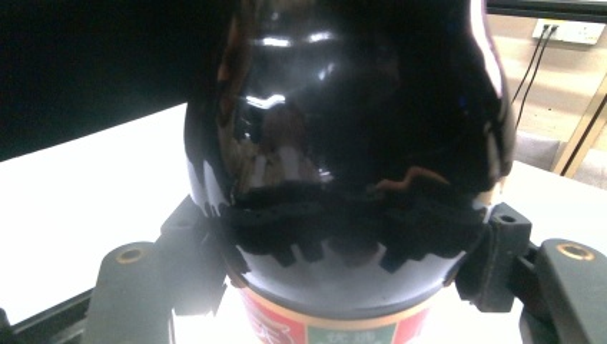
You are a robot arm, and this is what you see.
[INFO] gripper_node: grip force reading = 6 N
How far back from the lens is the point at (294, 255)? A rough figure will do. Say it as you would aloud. Six centimetres
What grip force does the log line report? The log line reports a grip force of 6 N.
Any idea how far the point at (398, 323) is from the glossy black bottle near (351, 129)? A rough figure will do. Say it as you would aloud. Five centimetres
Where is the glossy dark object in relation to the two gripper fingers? Between the gripper fingers
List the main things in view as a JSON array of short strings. ["glossy black bottle", "red and green label", "gripper fingers", "white surface", "wall outlet", "cables"]
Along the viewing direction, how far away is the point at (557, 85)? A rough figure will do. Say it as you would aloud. One hundred nine centimetres
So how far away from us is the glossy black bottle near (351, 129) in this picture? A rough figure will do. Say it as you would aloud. Five centimetres
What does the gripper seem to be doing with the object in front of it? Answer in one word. Grasping
